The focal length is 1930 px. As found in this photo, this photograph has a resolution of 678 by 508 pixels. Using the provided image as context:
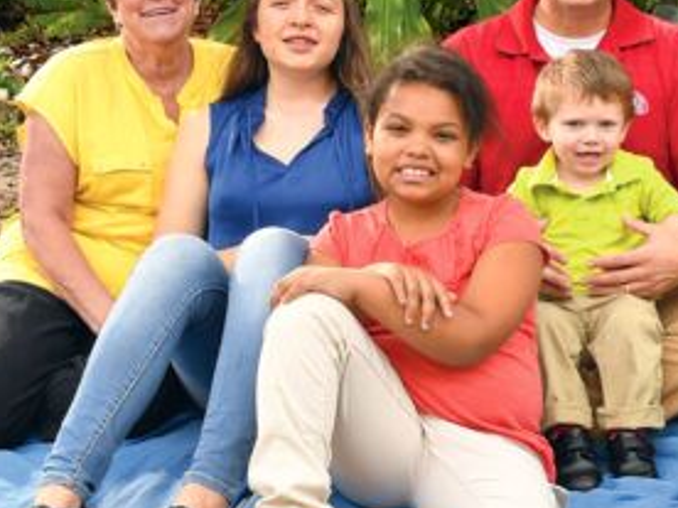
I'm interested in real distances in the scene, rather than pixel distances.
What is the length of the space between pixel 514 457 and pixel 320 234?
1.98 ft

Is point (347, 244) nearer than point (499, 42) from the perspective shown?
Yes

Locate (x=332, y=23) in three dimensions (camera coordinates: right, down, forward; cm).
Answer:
(-1, -50, 417)

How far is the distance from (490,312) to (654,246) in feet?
2.20

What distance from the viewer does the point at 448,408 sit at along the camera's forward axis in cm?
375

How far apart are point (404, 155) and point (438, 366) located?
0.42 m

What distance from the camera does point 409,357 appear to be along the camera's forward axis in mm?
3777

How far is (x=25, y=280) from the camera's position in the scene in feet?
14.5

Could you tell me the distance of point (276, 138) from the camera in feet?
14.0

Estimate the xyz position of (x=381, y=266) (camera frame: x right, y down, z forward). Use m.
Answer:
(0.08, 0.02, 3.59)

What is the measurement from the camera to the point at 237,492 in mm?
3819

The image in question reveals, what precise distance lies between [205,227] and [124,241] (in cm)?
21

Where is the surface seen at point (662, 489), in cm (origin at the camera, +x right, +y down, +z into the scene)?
(66, 49, 395)

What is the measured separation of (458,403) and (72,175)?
45.8 inches

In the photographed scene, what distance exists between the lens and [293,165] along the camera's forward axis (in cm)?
421

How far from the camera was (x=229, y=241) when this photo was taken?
14.0 ft

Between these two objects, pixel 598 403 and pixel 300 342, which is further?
pixel 598 403

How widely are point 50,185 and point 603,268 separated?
49.0 inches

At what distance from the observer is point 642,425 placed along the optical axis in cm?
408

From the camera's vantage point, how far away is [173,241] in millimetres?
3897

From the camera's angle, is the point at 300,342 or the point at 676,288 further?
the point at 676,288
